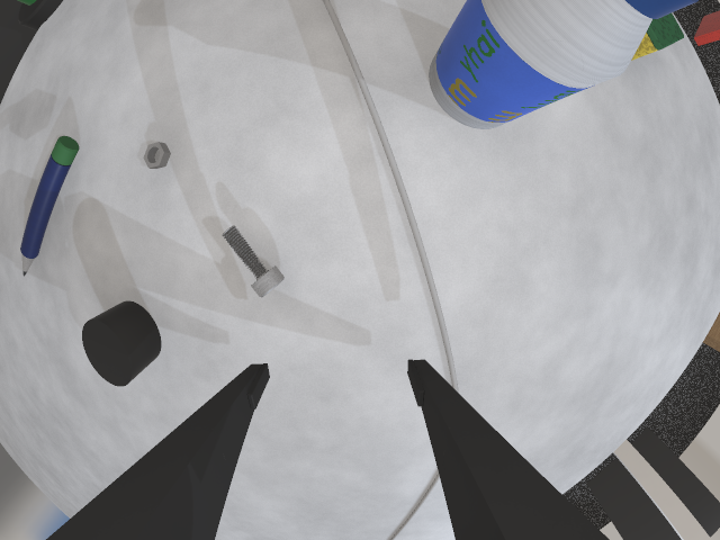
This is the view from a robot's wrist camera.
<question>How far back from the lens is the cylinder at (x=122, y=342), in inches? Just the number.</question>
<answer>5</answer>
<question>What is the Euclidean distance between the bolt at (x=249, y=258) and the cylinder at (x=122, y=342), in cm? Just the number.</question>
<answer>9</answer>
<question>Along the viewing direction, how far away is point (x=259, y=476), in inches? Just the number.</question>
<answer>7</answer>
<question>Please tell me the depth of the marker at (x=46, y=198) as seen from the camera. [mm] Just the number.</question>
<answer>114</answer>
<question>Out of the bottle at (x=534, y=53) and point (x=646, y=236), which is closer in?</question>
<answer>bottle at (x=534, y=53)</answer>
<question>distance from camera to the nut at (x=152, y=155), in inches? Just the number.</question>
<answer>5</answer>
